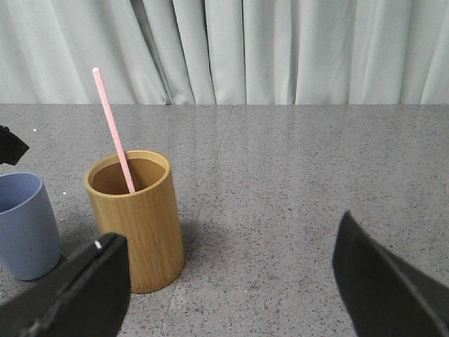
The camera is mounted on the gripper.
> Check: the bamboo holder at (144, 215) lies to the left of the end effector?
Yes.
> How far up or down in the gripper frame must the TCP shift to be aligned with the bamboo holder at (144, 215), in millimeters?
Down 88 millimeters.
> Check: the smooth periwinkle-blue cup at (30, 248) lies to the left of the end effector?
Yes.
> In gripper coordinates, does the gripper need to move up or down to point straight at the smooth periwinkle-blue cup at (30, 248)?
Down.
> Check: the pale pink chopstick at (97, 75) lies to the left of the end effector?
Yes.
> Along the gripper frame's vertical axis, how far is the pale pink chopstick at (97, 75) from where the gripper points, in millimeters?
Up 29 millimeters.
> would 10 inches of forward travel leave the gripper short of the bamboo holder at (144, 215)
No.
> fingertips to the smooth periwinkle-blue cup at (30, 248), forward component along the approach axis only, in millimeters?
213 millimeters.
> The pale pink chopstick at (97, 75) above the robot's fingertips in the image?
Yes.
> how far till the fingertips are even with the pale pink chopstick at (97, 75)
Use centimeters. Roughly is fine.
26 centimeters.
